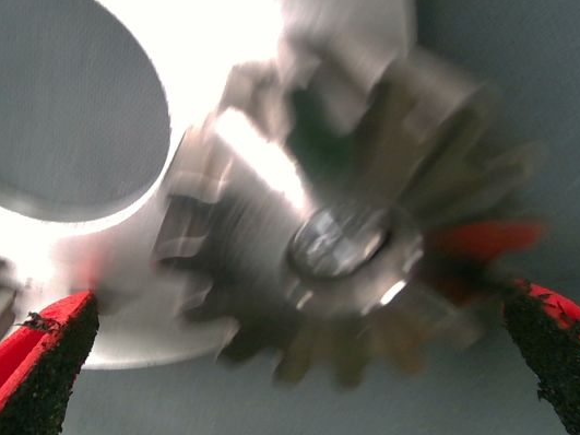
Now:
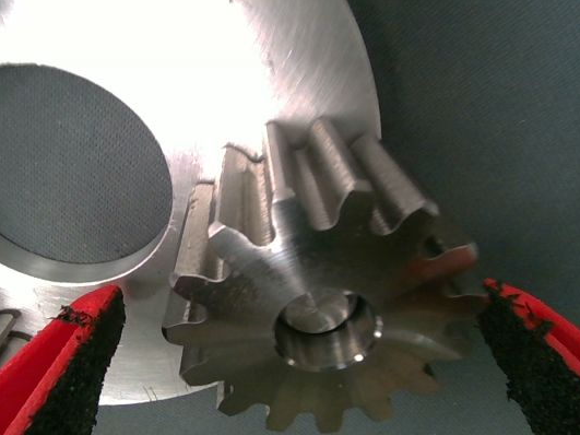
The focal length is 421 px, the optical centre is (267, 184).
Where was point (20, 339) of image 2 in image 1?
[4, 291]
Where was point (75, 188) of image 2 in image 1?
[65, 118]
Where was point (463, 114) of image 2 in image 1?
[506, 33]
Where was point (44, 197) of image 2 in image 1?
[30, 129]
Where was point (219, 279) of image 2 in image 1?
[219, 197]
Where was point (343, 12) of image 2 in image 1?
out of view
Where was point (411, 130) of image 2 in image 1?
[444, 52]
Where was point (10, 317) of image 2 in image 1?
out of view
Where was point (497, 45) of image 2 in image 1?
out of view
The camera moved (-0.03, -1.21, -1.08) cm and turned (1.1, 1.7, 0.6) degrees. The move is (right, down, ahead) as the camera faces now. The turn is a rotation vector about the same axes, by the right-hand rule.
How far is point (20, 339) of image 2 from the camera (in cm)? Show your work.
Match in image 1: (4, 291)
Lens distortion: small
Without the rotation = (4, 291) rotated by (-1.1, -1.7, -0.6) degrees = (-14, 305)
Disparity in x = -14 - 20 = -34 px
Pixels from centre = -14 - 267 = -281 px
Depth = (focal length * move right - pixels from centre * move ahead) / disparity = (421 * (-0.03) - (-281) * (-1.08)) / (-34) = (-12.63 - 303.48) / (-34) = -316.11 / (-34) = 9.3 cm
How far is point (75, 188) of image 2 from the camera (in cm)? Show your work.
Match in image 1: (65, 118)
Lens distortion: small
Without the rotation = (65, 118) rotated by (-1.1, -1.7, -0.6) degrees = (49, 128)
Disparity in y = 128 - 188 = -60 px
Pixels from centre = 128 - 184 = -56 px
Depth = (focal length * move down - pixels from centre * move ahead) / disparity = (421 * (-1.21) - (-56) * (-1.08)) / (-60) = (-509.41 - 60.48) / (-60) = -569.89 / (-60) = 9.5 cm
